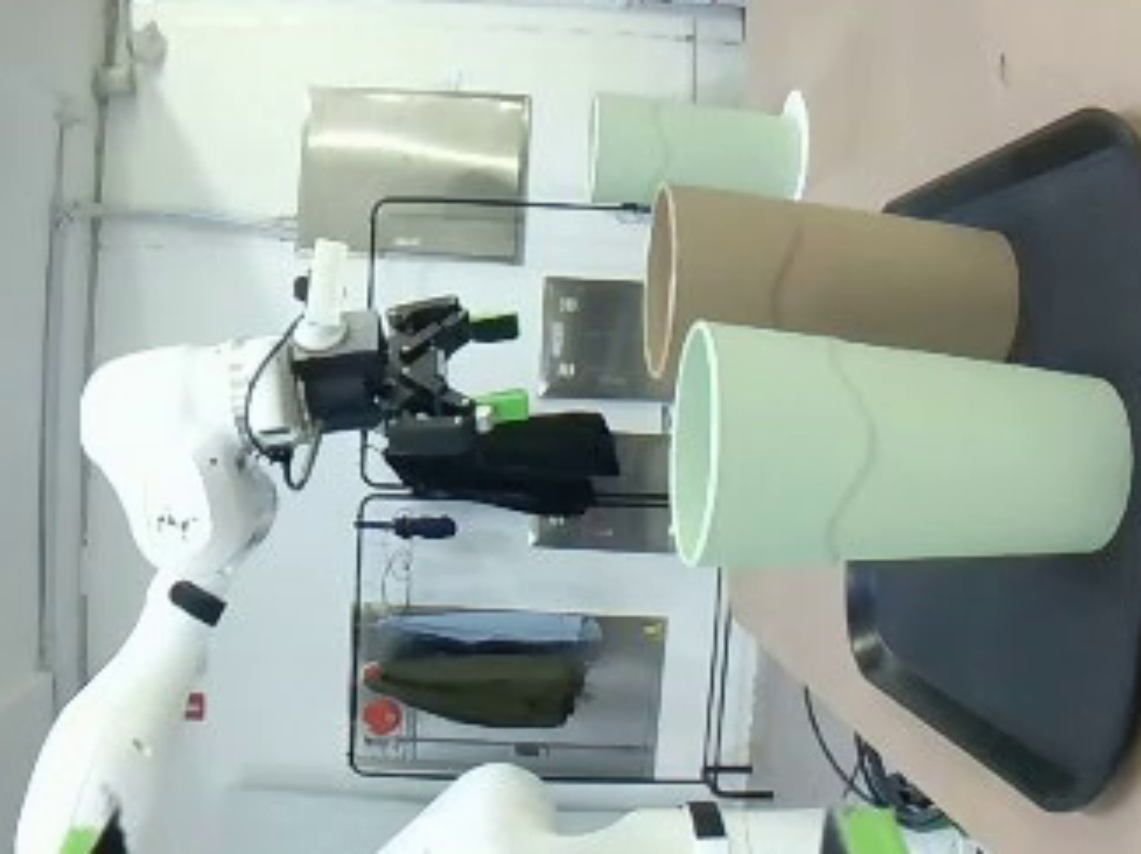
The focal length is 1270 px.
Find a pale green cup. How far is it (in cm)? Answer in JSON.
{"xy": [820, 453], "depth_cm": 40.1}
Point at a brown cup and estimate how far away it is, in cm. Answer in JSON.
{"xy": [736, 260], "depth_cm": 50.2}
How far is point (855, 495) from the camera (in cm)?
40.6
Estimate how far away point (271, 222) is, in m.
4.464
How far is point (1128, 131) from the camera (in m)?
0.390
